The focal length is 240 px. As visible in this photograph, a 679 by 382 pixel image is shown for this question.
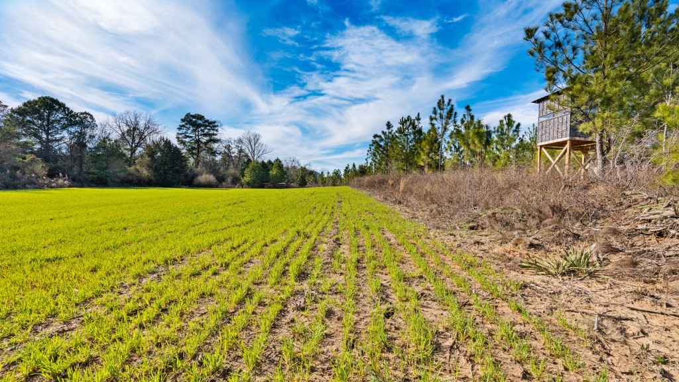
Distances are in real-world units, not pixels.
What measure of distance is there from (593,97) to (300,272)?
402 inches

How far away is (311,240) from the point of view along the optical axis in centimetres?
684

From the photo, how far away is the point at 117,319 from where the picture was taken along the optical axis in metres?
2.93

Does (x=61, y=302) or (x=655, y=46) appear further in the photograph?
(x=655, y=46)

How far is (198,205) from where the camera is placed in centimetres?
1475

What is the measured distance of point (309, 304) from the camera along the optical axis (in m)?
3.43

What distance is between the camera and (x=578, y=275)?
13.4ft

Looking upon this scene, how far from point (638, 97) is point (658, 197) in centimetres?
523

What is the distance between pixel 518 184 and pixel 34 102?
6873cm

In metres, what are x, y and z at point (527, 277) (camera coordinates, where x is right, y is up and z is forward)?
(3.24, -1.49, 4.20)

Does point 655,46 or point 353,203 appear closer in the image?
point 655,46

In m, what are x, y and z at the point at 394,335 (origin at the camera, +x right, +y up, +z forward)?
(0.61, -1.60, 2.69)

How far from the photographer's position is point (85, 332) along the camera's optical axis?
2.65 meters

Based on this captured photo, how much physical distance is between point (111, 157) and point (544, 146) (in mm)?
60352

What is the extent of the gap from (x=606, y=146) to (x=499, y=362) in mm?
10622

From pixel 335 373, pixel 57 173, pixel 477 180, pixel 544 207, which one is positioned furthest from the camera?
pixel 57 173

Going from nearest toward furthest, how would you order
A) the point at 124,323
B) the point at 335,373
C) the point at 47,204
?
1. the point at 335,373
2. the point at 124,323
3. the point at 47,204

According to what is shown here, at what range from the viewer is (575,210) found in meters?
5.93

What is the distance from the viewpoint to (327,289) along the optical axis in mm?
3887

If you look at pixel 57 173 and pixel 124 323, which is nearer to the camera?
pixel 124 323

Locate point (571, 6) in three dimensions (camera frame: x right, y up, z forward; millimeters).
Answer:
(7685, 6102, 8086)

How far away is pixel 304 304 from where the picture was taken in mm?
3416

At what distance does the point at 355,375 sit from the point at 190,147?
6791cm
